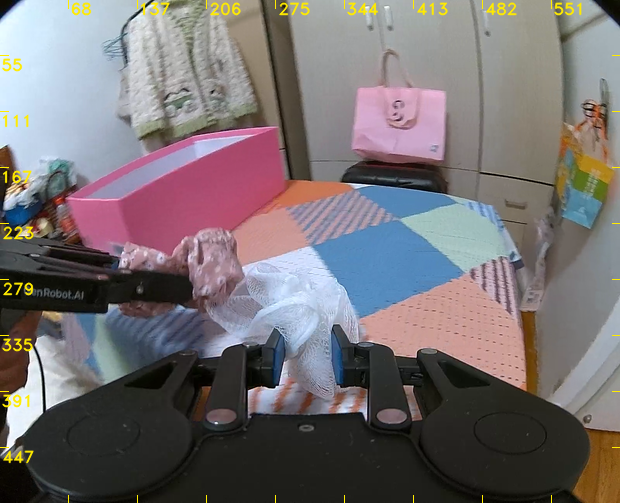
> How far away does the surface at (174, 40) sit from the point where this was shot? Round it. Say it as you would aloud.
thirty-one inches
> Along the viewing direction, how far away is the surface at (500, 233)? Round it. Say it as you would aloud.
twelve inches
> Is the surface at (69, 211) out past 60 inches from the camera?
nope
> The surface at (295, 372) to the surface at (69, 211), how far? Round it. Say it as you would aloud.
fifty-two inches
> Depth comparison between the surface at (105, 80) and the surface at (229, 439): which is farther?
the surface at (105, 80)
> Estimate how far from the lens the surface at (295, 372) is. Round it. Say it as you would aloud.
five inches
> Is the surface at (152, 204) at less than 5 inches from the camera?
nope
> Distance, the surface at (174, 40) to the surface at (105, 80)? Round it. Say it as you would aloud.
twenty-six inches
